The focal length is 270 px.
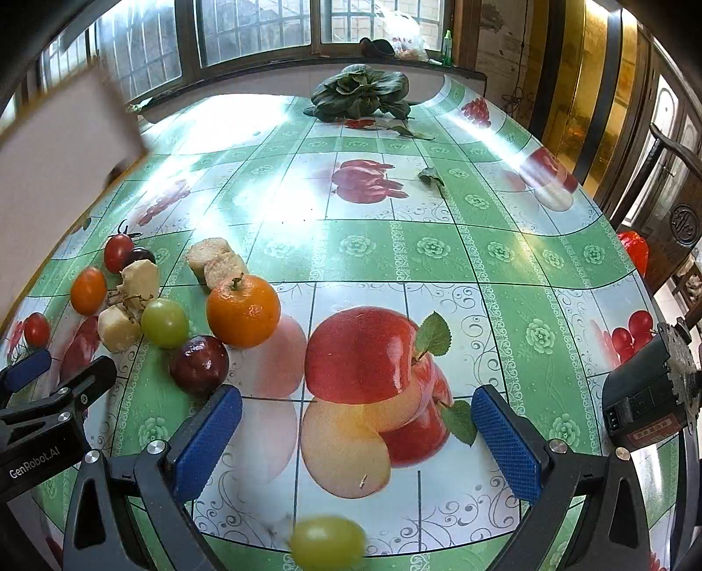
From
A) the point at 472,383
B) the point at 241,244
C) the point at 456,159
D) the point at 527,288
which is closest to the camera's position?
the point at 472,383

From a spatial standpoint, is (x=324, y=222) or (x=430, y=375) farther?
(x=324, y=222)

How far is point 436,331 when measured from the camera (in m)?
0.133

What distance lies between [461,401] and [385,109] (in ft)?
1.490

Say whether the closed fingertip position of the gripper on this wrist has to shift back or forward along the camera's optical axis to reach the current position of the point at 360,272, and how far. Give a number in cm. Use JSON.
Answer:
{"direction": "forward", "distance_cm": 2.8}

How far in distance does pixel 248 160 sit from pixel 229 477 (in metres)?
0.310

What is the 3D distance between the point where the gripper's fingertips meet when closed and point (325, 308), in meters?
0.043

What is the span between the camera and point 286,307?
14.2cm

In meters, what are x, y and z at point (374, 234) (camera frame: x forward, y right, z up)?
(0.177, 0.014, 0.052)

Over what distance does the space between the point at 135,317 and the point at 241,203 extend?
13.1 centimetres

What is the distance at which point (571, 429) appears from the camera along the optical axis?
0.096m

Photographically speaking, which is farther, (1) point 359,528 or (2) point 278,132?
(2) point 278,132

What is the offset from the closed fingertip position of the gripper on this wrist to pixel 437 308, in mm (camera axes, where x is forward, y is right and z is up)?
(12, 44, 38)

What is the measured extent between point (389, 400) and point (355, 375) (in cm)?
1.9

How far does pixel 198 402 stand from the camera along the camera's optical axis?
11.0cm

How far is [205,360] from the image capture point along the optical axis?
10.3 cm

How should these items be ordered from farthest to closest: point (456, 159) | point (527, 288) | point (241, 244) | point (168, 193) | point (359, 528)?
point (456, 159), point (168, 193), point (241, 244), point (527, 288), point (359, 528)

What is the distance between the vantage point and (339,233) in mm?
177

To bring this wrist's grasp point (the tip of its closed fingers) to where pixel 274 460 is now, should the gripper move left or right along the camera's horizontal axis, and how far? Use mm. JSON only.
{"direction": "left", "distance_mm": 34}

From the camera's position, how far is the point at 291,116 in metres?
0.373

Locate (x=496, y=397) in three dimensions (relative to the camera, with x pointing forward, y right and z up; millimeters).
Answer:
(93, 56, -34)

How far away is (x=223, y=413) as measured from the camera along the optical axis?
91 mm

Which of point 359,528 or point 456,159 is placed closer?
point 359,528

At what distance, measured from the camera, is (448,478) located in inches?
3.61

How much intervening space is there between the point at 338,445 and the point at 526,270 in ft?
0.534

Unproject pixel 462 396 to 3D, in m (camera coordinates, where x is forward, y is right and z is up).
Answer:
(0.113, 0.050, -0.039)

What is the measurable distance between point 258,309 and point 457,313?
10.2 cm
